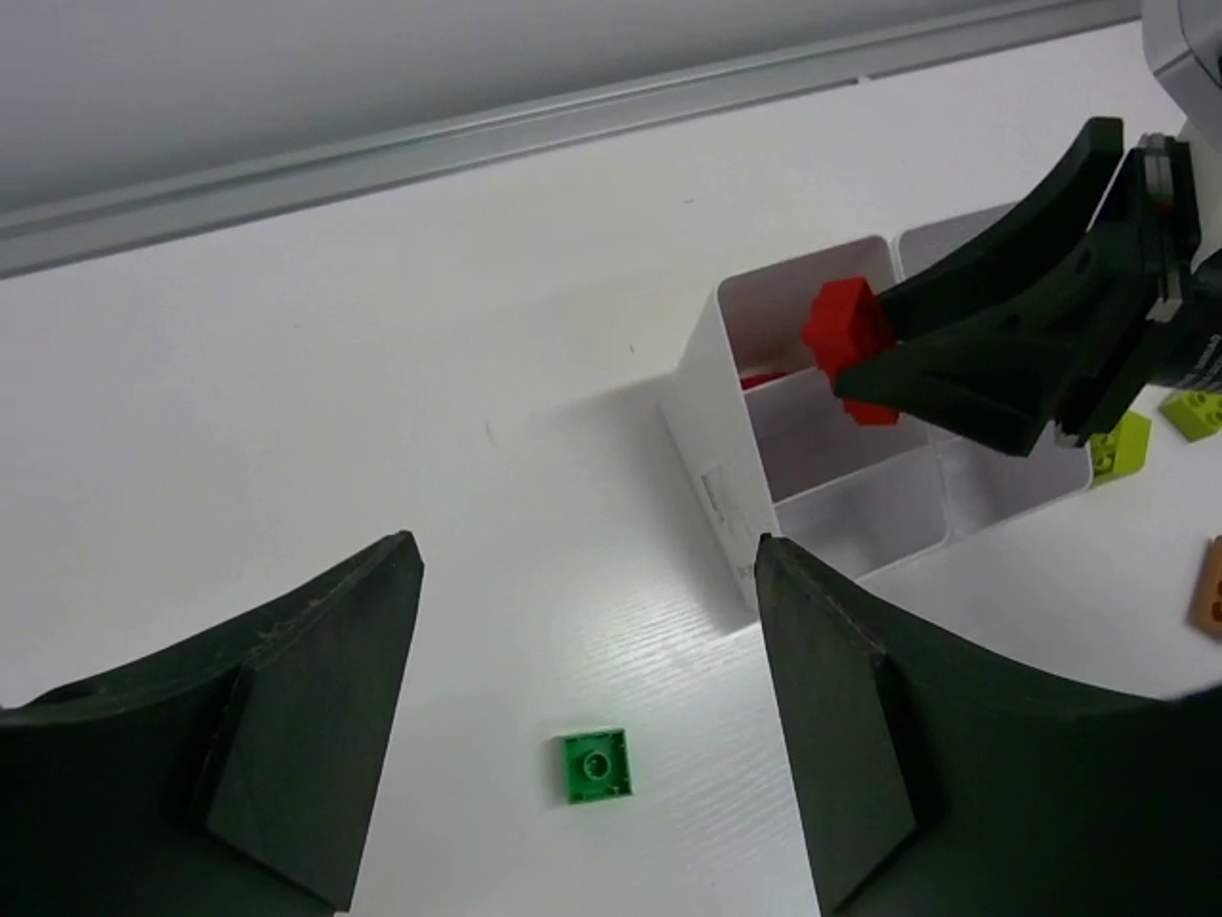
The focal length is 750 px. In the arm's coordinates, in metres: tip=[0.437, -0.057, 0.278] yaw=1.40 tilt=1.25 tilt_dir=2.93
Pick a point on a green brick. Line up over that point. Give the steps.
Green brick: pixel (596, 755)
Going straight down, the gripper lands at: (540, 681)
Error right in the picture ≈ 0.029 m
Error up in the picture ≈ -0.038 m
Picture right, in the arm's axes = (cos(yaw), sin(yaw)) = (cos(1.40), sin(1.40)) = (0.170, 0.985)
Picture up, in the arm's axes = (-sin(yaw), cos(yaw)) = (-0.985, 0.170)
Move = error right × picture right + error up × picture up = 0.029 × (0.170, 0.985) + (-0.038) × (-0.985, 0.170) = (0.042, 0.022) m
Goal = tip + move = (0.437, -0.057) + (0.042, 0.022) = (0.479, -0.035) m
Distance to move = √(0.042² + 0.022²) = 0.047 m
Already lined up (within 0.02 m)? 0.047 ≥ 0.02, so no
